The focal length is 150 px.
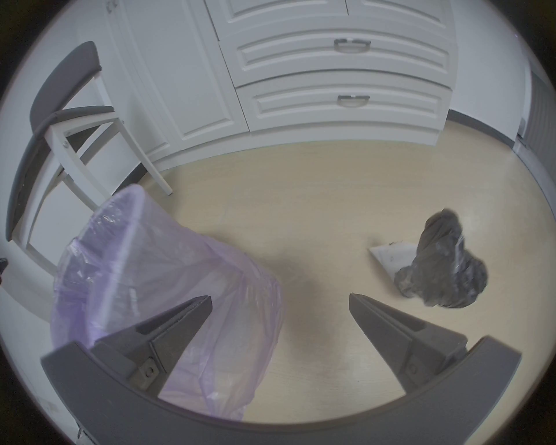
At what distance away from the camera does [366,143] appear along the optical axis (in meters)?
0.486

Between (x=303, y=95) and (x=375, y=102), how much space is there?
250 mm

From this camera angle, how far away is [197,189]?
0.536 meters

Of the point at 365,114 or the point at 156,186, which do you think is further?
the point at 156,186

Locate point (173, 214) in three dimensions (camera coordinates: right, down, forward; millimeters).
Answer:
(-377, -30, 476)

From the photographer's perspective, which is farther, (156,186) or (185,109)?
(156,186)

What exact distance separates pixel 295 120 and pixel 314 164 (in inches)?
7.93

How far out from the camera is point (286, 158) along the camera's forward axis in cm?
51.8

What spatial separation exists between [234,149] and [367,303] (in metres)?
0.736

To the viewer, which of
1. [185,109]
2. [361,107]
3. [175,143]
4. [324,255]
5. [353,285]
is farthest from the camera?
[175,143]

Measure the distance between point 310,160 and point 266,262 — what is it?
367mm

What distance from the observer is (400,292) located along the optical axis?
0.202 meters

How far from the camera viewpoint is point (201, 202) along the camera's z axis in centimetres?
47.6

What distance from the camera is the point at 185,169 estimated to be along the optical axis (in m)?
0.691

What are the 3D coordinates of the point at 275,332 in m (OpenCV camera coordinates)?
(-0.005, 0.181, 0.215)

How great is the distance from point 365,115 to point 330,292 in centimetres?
57.4

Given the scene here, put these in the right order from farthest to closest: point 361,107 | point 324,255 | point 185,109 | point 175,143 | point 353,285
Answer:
point 175,143, point 185,109, point 361,107, point 324,255, point 353,285

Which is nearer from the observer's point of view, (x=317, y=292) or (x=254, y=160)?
(x=317, y=292)

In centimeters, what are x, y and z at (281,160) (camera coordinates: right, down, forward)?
(1.1, -22.6, 51.9)

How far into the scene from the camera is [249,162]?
1.831ft

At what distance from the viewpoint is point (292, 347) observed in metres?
0.197

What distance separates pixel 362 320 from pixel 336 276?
0.189m

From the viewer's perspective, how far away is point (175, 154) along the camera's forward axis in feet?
2.229
